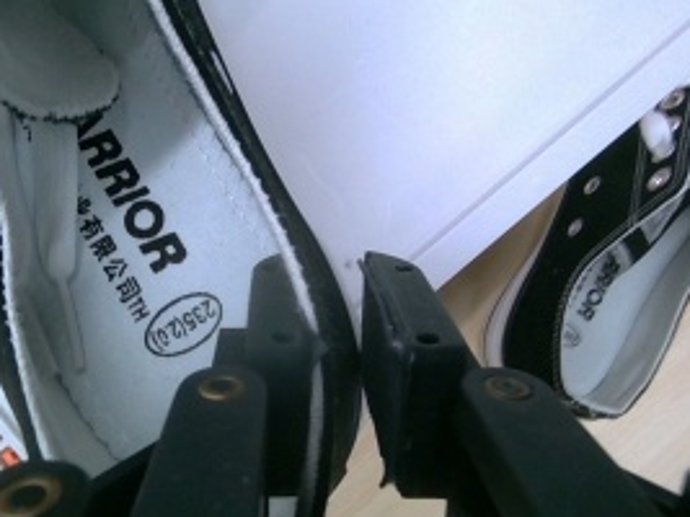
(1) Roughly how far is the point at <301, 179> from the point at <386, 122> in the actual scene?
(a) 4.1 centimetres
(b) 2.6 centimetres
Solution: b
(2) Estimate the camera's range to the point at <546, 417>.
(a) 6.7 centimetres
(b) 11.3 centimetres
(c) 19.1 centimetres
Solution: a
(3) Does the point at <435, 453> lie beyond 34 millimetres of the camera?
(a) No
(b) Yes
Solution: b
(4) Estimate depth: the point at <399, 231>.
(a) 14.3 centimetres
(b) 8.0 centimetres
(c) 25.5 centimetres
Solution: a
